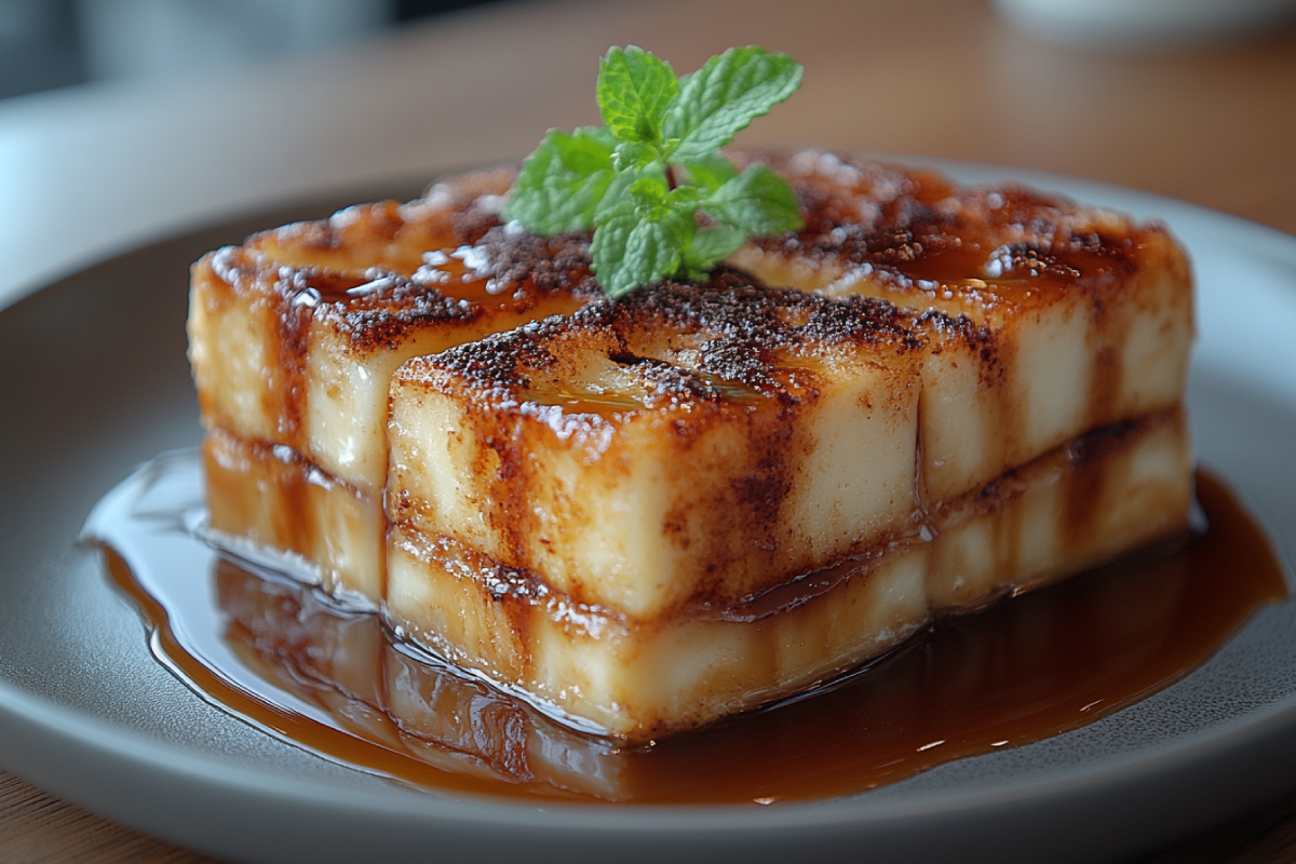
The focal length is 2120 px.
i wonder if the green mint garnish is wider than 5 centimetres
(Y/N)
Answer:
N
